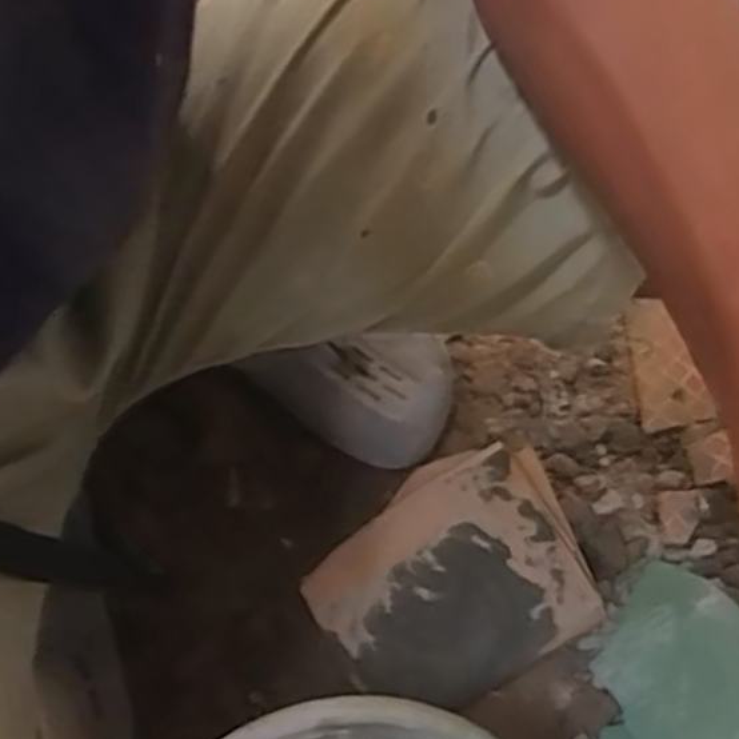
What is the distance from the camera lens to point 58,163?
1.096ft

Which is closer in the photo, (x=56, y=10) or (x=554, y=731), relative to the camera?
(x=56, y=10)

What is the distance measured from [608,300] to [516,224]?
4.8 cm

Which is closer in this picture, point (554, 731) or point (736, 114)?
point (736, 114)

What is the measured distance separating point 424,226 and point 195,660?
39.4 cm

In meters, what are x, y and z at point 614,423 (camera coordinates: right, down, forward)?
(0.185, 0.041, 0.659)

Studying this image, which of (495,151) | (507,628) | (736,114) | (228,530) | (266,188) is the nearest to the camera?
(736,114)

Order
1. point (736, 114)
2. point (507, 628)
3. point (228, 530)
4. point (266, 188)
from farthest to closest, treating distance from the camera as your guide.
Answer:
point (228, 530) → point (507, 628) → point (266, 188) → point (736, 114)

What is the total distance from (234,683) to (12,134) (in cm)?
42.8

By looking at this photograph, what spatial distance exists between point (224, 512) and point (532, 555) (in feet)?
0.78

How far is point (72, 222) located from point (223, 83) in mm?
112

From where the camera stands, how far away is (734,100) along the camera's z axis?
11.27 inches

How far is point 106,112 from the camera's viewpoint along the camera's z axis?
1.088ft

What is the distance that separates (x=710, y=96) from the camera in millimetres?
284

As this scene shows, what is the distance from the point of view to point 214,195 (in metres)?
0.43

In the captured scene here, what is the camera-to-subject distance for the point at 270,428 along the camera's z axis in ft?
2.30

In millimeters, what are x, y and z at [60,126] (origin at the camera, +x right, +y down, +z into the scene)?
(-99, -76, 327)

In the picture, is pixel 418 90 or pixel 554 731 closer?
pixel 418 90

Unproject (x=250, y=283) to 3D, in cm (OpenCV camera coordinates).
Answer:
(-5.3, -3.7, 43.7)

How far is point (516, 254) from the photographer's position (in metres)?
0.37

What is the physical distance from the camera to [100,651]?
0.62m

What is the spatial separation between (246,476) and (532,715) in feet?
0.92

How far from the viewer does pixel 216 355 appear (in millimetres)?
479
